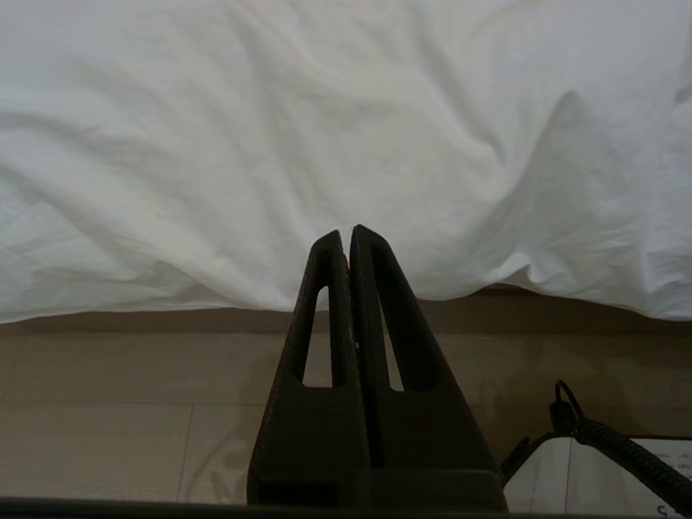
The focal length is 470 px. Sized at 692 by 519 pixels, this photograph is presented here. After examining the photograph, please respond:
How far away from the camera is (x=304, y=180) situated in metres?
0.347

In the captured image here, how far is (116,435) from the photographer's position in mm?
727

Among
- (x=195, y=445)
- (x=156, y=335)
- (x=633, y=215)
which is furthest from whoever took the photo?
(x=156, y=335)

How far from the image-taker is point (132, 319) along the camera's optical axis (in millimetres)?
838

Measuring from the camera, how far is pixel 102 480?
27.19 inches

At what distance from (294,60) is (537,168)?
0.188 meters

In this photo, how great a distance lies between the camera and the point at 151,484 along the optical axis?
0.691 m

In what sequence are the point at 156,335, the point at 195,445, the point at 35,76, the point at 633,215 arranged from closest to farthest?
the point at 35,76 < the point at 633,215 < the point at 195,445 < the point at 156,335

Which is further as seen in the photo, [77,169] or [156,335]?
[156,335]

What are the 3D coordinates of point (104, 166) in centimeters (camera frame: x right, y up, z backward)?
(-17.9, 6.9, -33.6)

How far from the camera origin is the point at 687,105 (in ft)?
1.141

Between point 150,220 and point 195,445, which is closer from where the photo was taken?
point 150,220

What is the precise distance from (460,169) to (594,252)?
0.137m

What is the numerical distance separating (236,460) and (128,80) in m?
0.586

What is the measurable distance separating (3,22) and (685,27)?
0.486 m

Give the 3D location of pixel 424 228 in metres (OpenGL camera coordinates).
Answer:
(0.057, 0.023, -0.352)

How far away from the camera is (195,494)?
0.692 metres

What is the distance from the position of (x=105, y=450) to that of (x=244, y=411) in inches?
8.96

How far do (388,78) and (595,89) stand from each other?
139mm

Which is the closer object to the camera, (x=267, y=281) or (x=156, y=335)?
(x=267, y=281)

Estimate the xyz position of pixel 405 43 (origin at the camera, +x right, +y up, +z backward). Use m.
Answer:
(0.041, 0.152, -0.338)

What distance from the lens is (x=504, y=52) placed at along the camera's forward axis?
1.099ft

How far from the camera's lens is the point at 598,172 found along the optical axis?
352 millimetres
